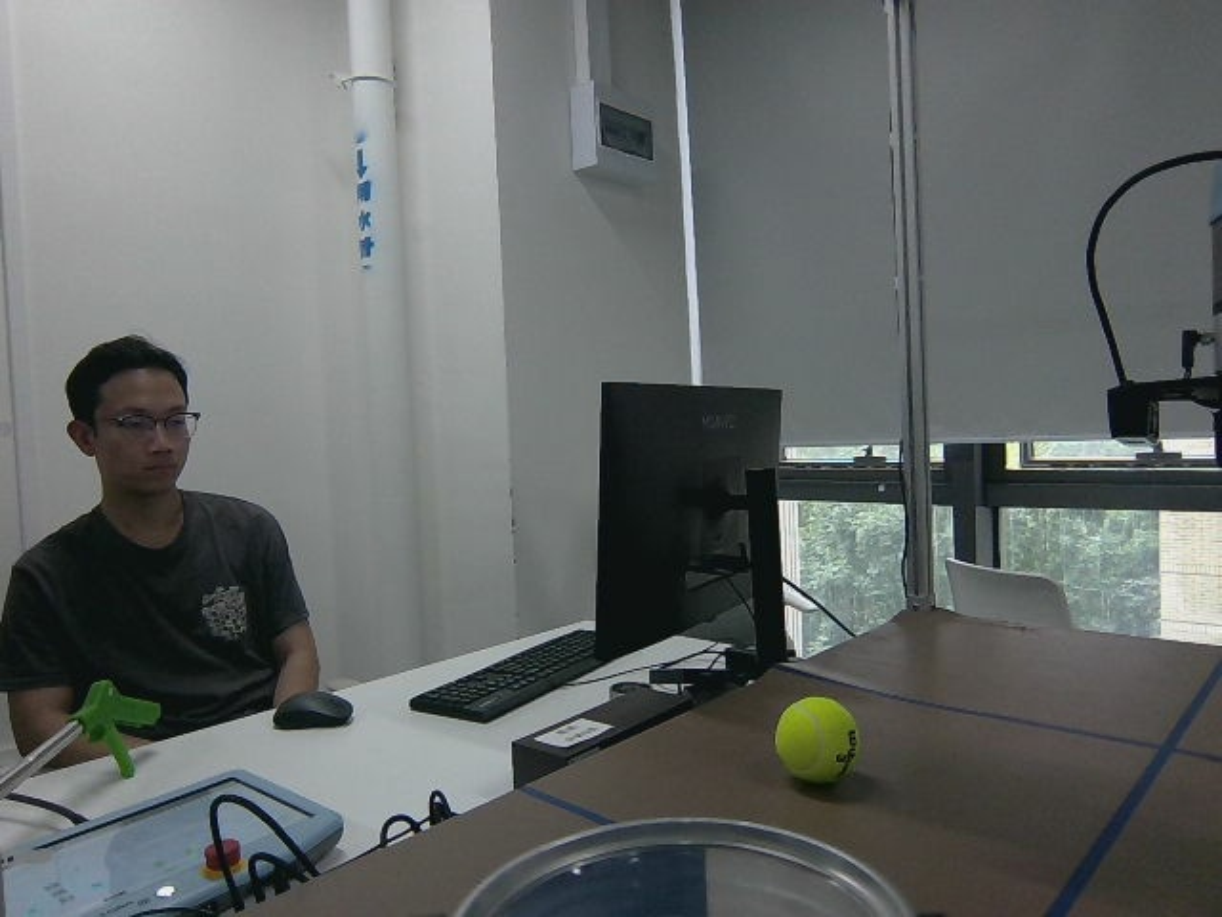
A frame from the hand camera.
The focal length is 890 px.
Would you mind estimating how wide the tennis ball is? Tell me briefly.
Looks like 65 millimetres.
Find the distance between the tennis ball and the camera. Tell me briefly.
Estimated at 715 millimetres.
